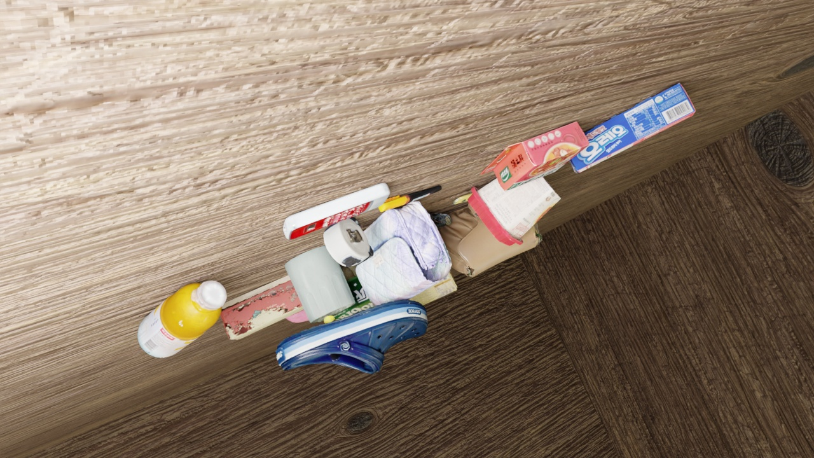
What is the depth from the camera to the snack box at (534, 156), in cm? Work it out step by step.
Edges: (481, 174), (585, 135)
Real size parallel to the image plane: about 17.0 cm
Size in pixels = sqrt((585 - 481)^2 + (174 - 135)^2) = 111 px
Focal length: about 580 px
Depth = focal length * real size / size in pixels = 580 * 17.0 / 111 = 88.8 cm
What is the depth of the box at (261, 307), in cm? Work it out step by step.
Edges: (223, 325), (295, 293)
Real size parallel to the image plane: about 14.3 cm
Size in pixels = sqrt((295 - 223)^2 + (325 - 293)^2) = 79 px
Depth = focal length * real size / size in pixels = 580 * 14.3 / 79 = 105.0 cm
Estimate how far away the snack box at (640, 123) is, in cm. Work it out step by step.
Edges: (571, 160), (690, 99)
Real size parallel to the image plane: about 22.6 cm
Size in pixels = sqrt((690 - 571)^2 + (160 - 99)^2) = 134 px
Depth = focal length * real size / size in pixels = 580 * 22.6 / 134 = 97.8 cm
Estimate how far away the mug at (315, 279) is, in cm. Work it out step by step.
Edges: (306, 251), (334, 314)
Real size parallel to the image plane: about 11.4 cm
Size in pixels = sqrt((334 - 306)^2 + (314 - 251)^2) = 69 px
Depth = focal length * real size / size in pixels = 580 * 11.4 / 69 = 95.8 cm
